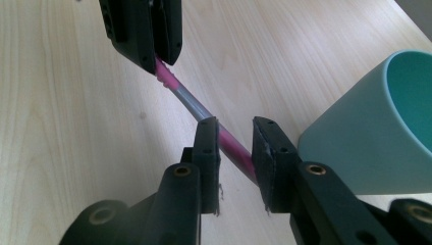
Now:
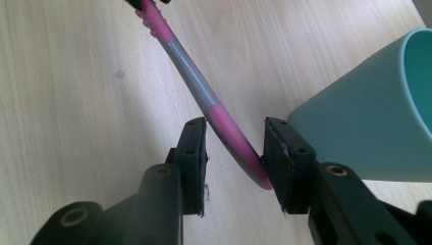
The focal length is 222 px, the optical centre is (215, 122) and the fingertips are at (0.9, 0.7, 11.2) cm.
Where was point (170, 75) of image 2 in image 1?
[185, 112]
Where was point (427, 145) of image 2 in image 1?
[422, 156]
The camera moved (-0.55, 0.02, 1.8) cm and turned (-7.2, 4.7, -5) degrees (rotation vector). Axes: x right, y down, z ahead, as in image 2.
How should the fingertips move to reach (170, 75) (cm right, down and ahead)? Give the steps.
In image 1: (185, 112)
Lens distortion: small
With the camera's turn undone = (185, 112) rotated by (7.2, -4.7, 5) degrees = (168, 80)
Disparity in y = 80 - 75 = 5 px, too small to triangulate
Estimated depth ≈ 17.7 cm
Right of the camera = (x - centre x) × depth / focal length = (170 - 215) × 17.7 / 222 = -3.6 cm
Down from the camera = (y - centre y) × depth / focal length = (75 - 122) × 17.7 / 222 = -3.7 cm
From the fingertips = (right, down, depth) - fingertips = (-3.6, -3.7, 17.7) - (0.9, 0.7, 11.2) = (-4.5, -4.4, 6.5) cm
Is that point where the fingertips would close? no
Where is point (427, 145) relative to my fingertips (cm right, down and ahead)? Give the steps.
In image 1: (422, 156)
Lens distortion: small
With the camera's turn undone = (422, 156) rotated by (7.2, -4.7, 5) degrees = (385, 142)
Disparity in x = 385 - 427 = -42 px
Pixels from centre = 385 - 215 = 170 px
Depth = (focal length × move right - pixels from centre × move ahead) / disparity = (222 × (-0.55) - 170 × 1.8) / (-42) = (-122.1 - 306) / (-42) = -428.1 / (-42) = 10.2 cm
Right of the camera = (x - centre x) × depth / focal length = (427 - 215) × 10.2 / 222 = 9.7 cm
Down from the camera = (y - centre y) × depth / focal length = (145 - 122) × 10.2 / 222 = 1.1 cm
From the fingertips = (right, down, depth) - fingertips = (9.7, 1.1, 10.2) - (0.9, 0.7, 11.2) = (8.8, 0.4, -1.0) cm
Is that point where the fingertips would close? no
